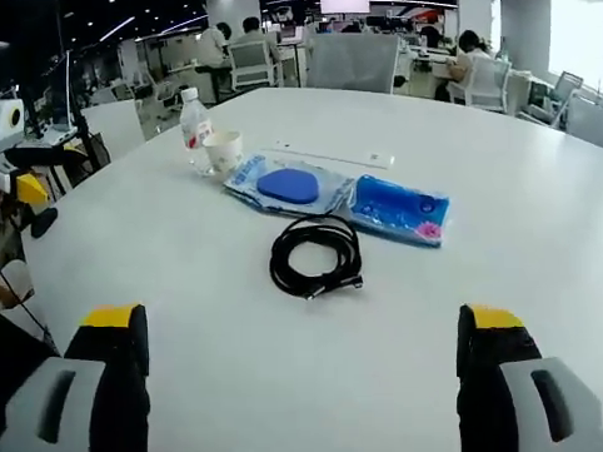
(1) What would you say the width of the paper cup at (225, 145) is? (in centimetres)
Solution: 6.5 centimetres
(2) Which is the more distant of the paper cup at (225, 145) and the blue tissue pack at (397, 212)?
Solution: the paper cup
